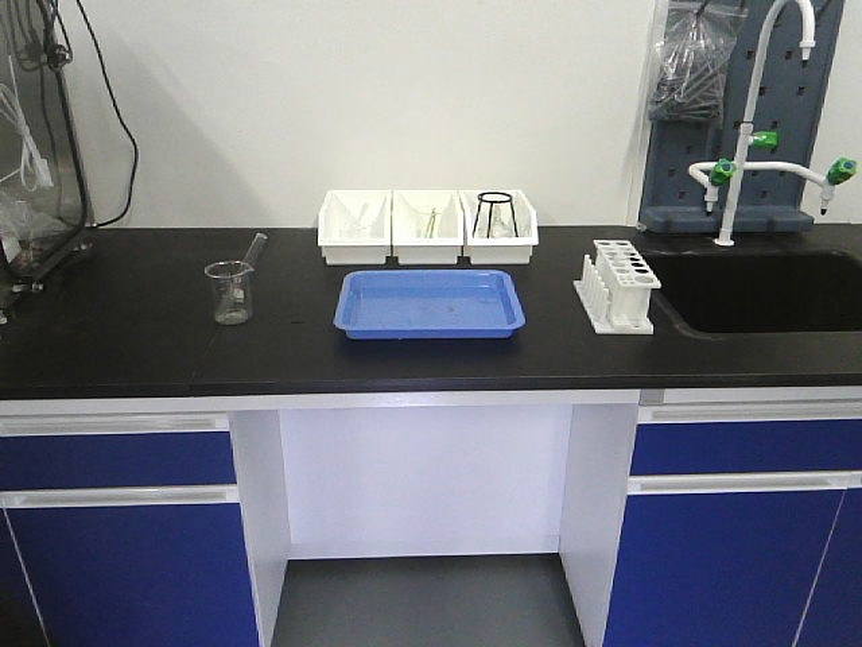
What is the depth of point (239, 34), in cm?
151.2
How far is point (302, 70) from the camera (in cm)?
154.2
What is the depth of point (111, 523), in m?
1.164
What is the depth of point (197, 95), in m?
1.563
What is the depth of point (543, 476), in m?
1.578
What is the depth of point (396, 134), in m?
1.592
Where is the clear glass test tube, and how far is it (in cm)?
(240, 293), 121.0 cm
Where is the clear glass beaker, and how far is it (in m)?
(233, 302), 1.216 m
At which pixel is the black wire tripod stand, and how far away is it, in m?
(490, 198), 1.588 m
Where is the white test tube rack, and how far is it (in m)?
(613, 289), 1.166 m
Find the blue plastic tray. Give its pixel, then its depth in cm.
(371, 303), 128.3 cm
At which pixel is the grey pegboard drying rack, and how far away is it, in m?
(792, 95), 1.546 m
